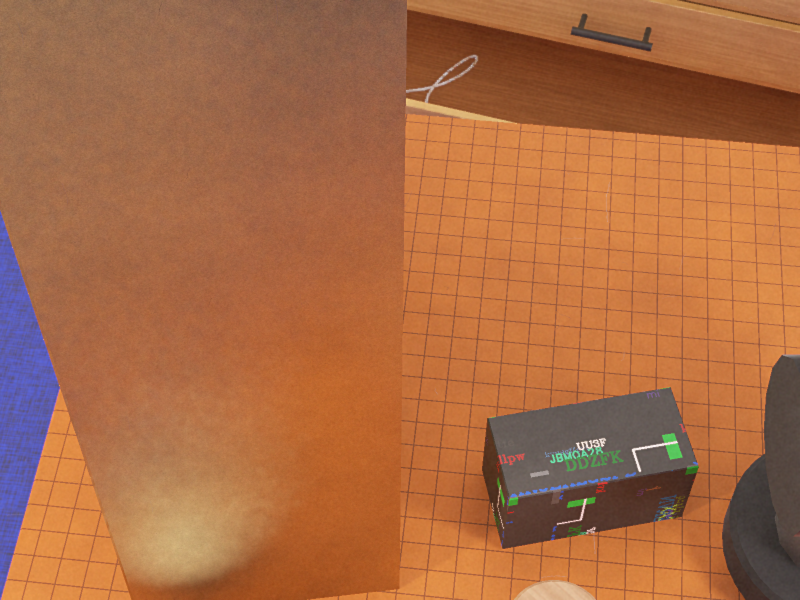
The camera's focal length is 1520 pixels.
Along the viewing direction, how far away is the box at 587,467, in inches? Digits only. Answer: 39.1
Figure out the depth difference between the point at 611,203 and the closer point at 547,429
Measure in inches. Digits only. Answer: 8.1
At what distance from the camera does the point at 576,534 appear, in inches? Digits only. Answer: 41.1
